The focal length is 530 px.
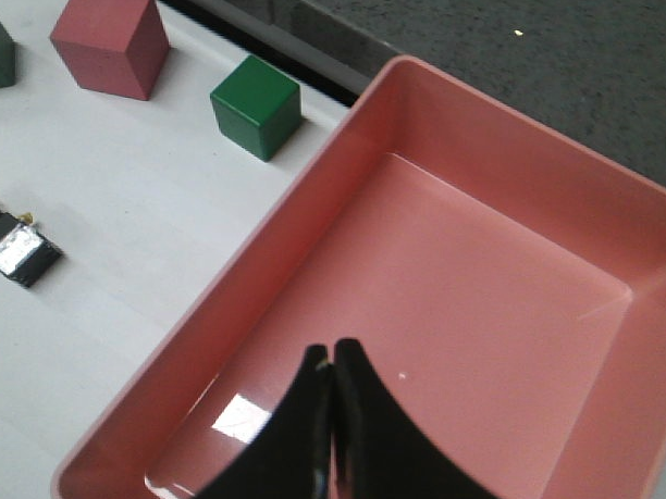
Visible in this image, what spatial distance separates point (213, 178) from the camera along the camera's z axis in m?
0.423

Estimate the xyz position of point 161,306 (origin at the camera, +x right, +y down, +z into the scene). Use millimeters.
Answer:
(-122, 40, 384)

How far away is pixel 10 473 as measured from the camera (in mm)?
339

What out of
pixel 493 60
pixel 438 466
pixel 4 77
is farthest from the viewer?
pixel 4 77

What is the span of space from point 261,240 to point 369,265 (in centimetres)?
11.8

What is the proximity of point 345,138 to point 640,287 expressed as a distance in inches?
9.37

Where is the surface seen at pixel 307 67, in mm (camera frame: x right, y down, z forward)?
(-21, -153, 448)

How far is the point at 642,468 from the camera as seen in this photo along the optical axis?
27.4cm

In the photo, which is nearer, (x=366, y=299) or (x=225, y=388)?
(x=225, y=388)

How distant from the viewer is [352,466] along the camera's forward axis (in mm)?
75

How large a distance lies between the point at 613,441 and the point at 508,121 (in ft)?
0.649

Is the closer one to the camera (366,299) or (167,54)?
(366,299)

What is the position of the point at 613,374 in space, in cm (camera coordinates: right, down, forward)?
(18.3, 8.2, 35.7)

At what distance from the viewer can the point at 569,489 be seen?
323mm

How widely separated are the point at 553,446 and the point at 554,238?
14.6 cm

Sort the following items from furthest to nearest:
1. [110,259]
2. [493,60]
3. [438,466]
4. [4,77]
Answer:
[4,77], [110,259], [493,60], [438,466]

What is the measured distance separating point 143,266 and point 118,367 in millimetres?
73

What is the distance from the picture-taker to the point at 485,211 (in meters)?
0.417

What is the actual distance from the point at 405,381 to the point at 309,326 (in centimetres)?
7.5

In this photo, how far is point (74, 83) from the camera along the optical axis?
449mm

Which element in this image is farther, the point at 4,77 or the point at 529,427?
the point at 4,77

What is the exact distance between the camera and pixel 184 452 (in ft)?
1.126

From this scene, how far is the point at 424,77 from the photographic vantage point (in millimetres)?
347
